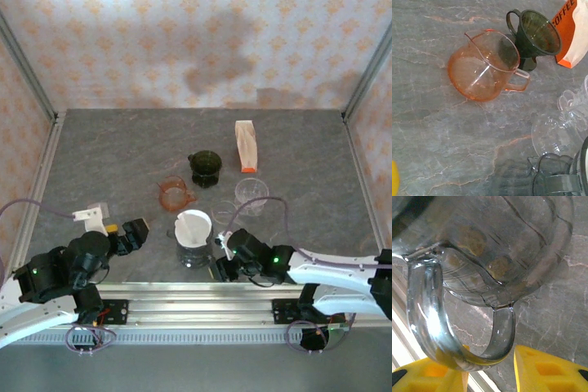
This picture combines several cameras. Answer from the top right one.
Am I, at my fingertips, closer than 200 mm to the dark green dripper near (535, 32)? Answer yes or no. No.
